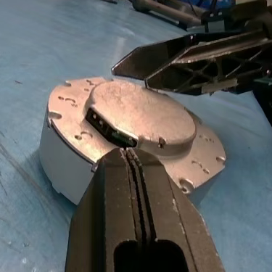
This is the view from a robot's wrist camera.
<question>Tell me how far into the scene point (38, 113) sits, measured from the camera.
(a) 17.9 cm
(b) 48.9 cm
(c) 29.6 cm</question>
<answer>a</answer>
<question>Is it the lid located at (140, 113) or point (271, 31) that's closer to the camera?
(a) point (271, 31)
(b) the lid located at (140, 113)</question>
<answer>b</answer>
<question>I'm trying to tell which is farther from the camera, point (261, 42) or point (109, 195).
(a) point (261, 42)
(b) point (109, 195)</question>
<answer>a</answer>
